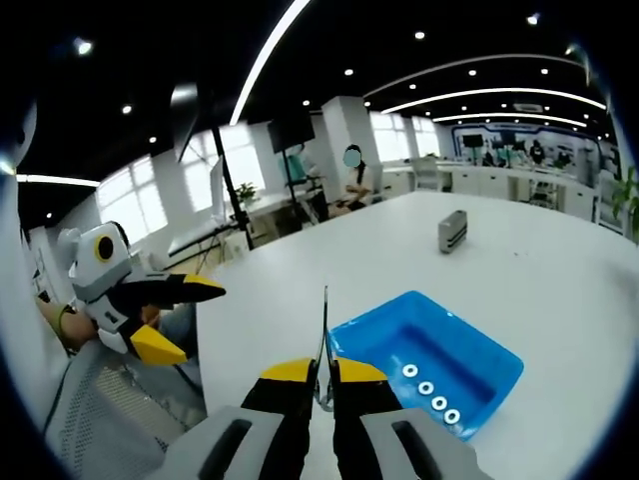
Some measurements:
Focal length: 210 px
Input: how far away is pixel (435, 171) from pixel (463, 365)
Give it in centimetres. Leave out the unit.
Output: 290.4
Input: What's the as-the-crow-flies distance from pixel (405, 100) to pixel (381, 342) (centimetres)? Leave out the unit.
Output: 575.9
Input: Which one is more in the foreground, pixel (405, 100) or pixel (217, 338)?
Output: pixel (217, 338)
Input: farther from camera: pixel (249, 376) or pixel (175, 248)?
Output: pixel (175, 248)
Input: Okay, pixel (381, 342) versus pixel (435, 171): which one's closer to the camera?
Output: pixel (381, 342)
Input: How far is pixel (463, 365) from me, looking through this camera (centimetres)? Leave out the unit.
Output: 16.2
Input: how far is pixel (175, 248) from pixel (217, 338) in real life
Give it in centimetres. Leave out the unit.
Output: 48.6
